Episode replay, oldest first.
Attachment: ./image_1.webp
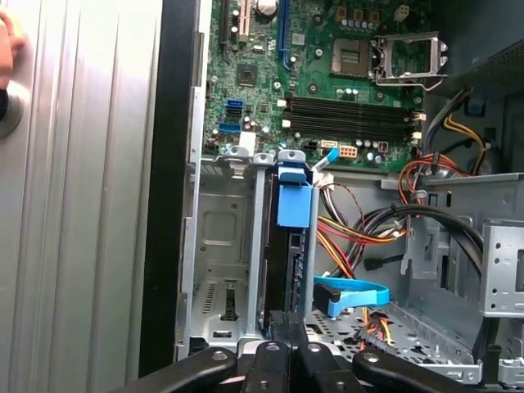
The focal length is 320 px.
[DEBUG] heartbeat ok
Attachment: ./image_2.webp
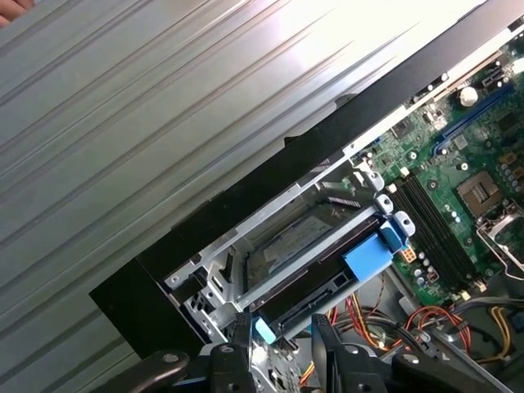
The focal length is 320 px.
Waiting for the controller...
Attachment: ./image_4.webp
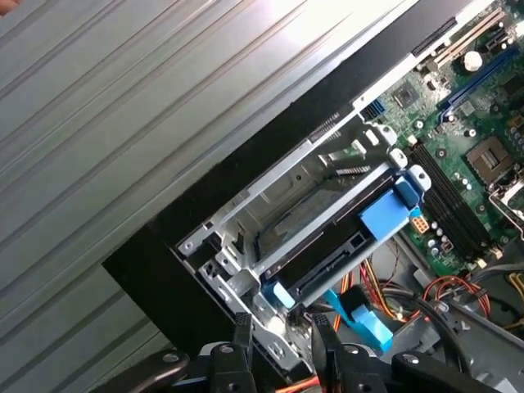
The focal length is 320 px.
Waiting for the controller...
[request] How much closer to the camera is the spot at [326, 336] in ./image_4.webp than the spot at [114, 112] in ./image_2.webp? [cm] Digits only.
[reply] 22.0
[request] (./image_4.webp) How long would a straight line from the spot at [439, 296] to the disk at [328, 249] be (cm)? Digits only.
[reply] 21.1
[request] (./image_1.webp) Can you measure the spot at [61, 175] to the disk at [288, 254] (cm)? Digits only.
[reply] 27.5
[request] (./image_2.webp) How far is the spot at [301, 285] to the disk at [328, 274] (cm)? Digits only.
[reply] 1.9
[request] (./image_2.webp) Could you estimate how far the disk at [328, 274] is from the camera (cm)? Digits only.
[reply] 20.6
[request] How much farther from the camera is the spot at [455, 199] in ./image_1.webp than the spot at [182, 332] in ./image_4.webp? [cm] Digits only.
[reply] 11.9
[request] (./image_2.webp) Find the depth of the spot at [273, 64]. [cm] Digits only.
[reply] 34.7
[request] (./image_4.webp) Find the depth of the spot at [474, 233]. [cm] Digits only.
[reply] 34.2
